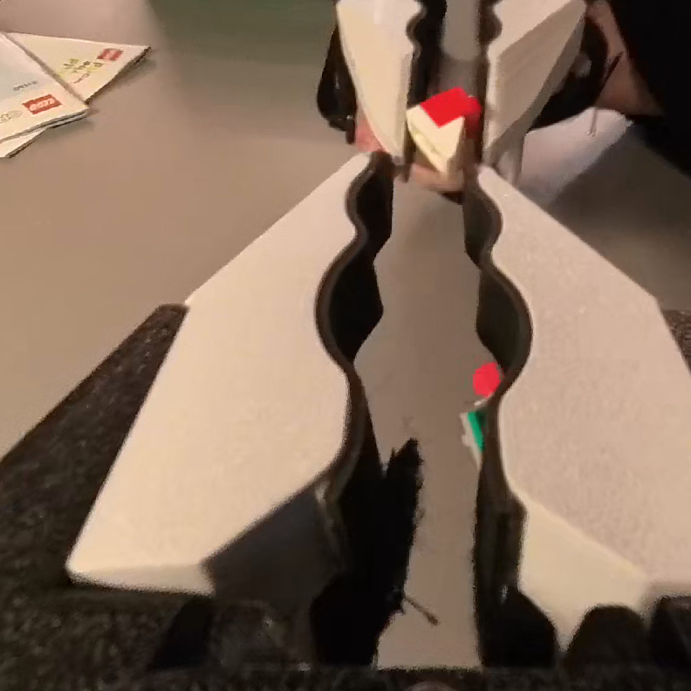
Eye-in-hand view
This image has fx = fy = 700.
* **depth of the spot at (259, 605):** 66 mm
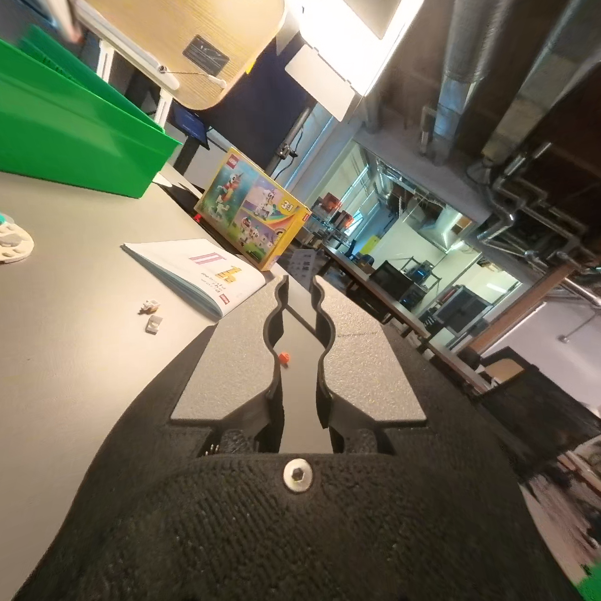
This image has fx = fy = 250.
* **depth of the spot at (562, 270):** 3823 mm
